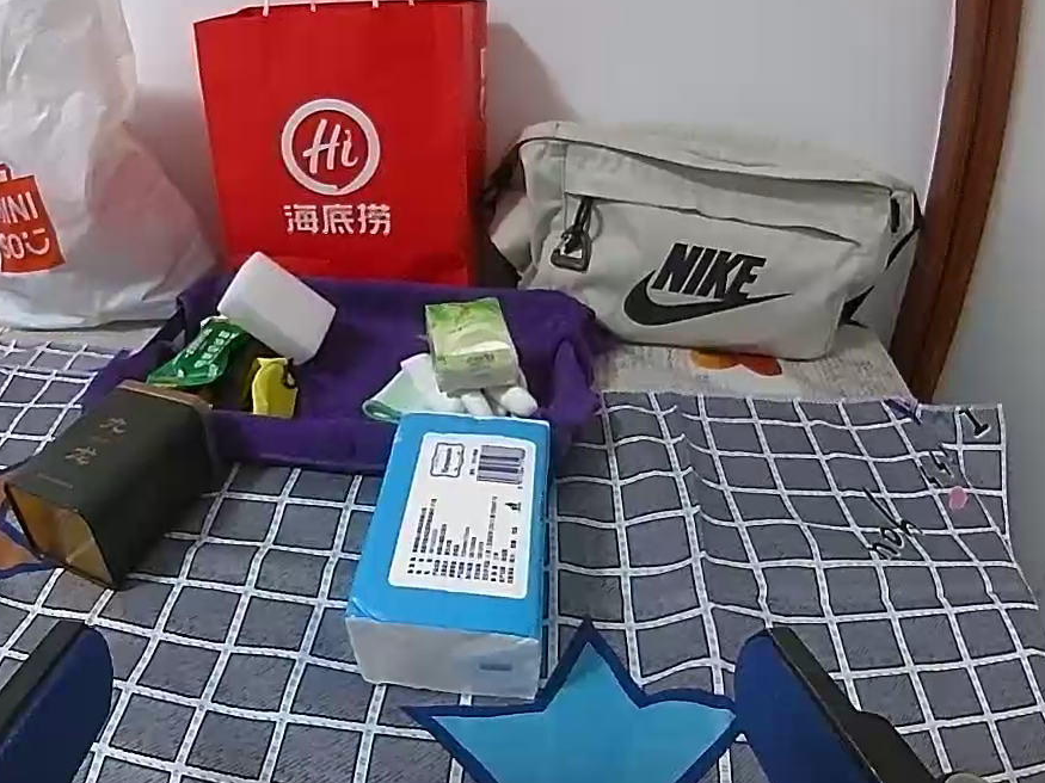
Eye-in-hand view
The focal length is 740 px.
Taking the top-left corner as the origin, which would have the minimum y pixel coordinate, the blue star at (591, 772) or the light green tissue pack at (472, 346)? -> the light green tissue pack
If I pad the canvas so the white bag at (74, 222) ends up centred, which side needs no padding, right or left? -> right
